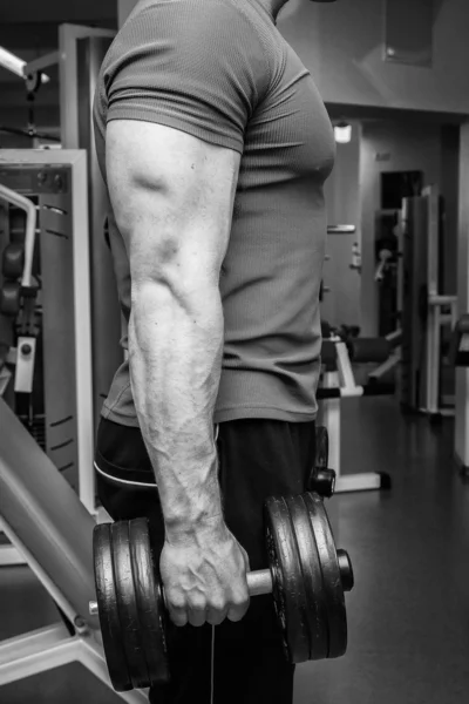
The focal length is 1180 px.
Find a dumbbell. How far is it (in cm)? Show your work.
Position in the image: (285, 577)
Edge pixels: (90, 610), (351, 570)
Span in pixels = √((351 − 90)² + (610 − 570)²) = 264 px
Actual span ≈ 36.7 cm
Depth = focal length × actual span / span in pixels = 1180 × 36.7 / 264 = 164.0 cm
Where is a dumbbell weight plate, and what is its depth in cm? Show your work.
Position in the image: (109, 609)
Edge pixels: (97, 526), (120, 691)
Span in pixels = √((120 − 97)² + (691 − 526)²) = 167 px
Actual span ≈ 23.2 cm
Depth = focal length × actual span / span in pixels = 1180 × 23.2 / 167 = 163.9 cm
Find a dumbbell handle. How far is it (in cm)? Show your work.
Position in the image: (265, 580)
Edge pixels: (89, 608), (352, 570)
Span in pixels = √((352 − 89)² + (608 − 570)²) = 266 px
Actual span ≈ 37.0 cm
Depth = focal length × actual span / span in pixels = 1180 × 37.0 / 266 = 164.1 cm
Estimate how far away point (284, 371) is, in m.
1.724
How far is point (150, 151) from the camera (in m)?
1.550
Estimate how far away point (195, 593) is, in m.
1.595
